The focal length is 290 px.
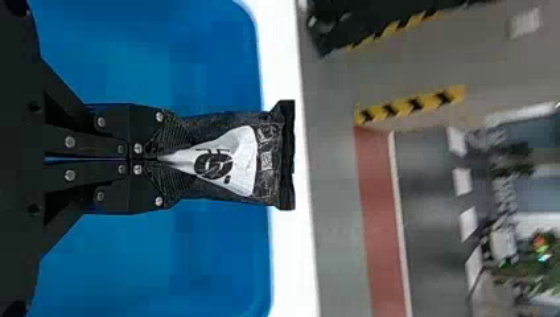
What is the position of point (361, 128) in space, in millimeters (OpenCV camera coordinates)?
(682, -254, 2553)

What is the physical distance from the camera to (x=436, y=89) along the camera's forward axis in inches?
77.59

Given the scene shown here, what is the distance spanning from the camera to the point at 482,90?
180.7 cm

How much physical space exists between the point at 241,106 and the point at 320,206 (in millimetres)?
1606

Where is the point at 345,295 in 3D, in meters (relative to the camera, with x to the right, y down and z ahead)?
(0.413, 0.936, 1.936)

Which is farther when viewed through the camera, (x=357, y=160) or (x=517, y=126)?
(x=517, y=126)

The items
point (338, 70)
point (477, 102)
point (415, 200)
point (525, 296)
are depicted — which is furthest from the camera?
point (525, 296)

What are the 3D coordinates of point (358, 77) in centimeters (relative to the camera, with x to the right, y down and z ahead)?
(60.5, -65.4, 234.0)

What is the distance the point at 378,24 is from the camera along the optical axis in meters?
1.737

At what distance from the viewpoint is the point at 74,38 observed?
0.250 m

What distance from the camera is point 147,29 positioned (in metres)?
0.287

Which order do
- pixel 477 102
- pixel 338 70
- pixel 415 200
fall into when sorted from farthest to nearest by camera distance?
pixel 415 200 > pixel 338 70 > pixel 477 102

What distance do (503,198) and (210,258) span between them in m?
13.024

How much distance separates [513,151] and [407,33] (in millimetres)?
10754

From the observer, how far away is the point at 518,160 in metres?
10.015

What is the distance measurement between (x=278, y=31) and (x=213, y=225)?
0.329 m

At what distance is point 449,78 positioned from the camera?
1.923 meters

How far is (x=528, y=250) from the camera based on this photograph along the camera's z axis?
7.380 metres

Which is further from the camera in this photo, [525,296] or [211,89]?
[525,296]

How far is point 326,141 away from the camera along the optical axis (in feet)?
6.574

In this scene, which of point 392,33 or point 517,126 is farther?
point 517,126

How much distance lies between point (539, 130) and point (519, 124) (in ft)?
1.804

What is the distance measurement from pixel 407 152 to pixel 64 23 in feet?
11.903
